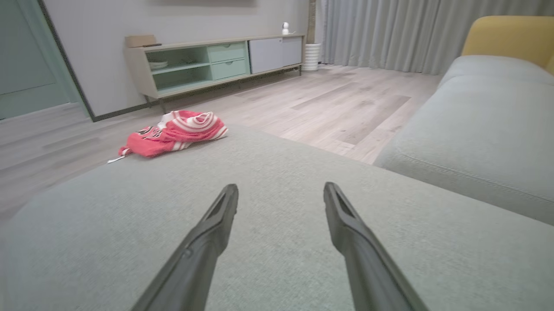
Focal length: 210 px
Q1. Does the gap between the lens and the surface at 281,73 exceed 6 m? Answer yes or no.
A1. No.

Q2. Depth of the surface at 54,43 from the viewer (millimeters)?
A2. 1405 mm.

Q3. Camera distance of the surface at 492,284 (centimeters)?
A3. 18.0 cm.

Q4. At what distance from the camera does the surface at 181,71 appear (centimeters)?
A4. 202.6 cm.

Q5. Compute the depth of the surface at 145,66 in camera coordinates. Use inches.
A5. 62.5 in.

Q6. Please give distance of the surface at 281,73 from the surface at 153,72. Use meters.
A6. 1.970 m.

